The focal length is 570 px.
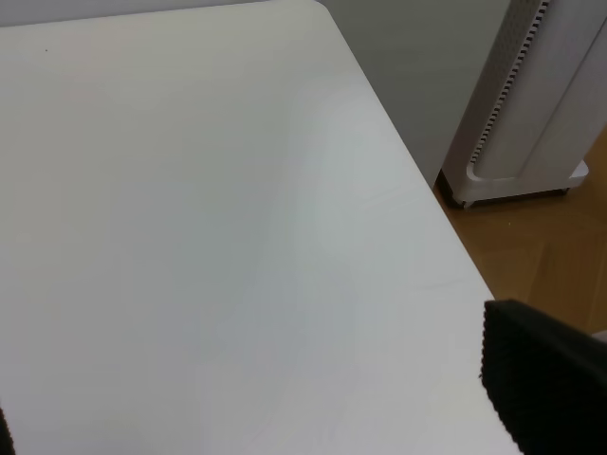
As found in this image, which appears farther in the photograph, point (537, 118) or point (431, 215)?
point (537, 118)

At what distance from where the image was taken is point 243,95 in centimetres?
51.6

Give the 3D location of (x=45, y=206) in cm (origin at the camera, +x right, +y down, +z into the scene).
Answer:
(-18.9, -1.8, 42.5)

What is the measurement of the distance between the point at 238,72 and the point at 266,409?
323 mm

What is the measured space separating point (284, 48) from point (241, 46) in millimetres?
42

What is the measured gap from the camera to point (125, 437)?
32.6 centimetres

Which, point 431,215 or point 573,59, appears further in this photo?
point 573,59

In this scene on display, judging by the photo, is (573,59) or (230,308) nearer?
(230,308)

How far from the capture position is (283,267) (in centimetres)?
40.3

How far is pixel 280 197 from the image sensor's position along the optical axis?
444 mm

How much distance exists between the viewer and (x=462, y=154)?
1353 mm

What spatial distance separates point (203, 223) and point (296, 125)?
131mm

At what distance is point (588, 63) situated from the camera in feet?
3.643

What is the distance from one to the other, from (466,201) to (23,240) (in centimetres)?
118.3

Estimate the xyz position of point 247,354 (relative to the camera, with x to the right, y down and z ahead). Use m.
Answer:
(-0.034, 0.078, 0.361)

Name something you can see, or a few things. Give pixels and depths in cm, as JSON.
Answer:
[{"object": "white appliance", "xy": [549, 103], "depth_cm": 118.3}]

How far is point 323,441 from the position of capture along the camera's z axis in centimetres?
33.1

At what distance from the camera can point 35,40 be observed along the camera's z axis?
0.546 metres
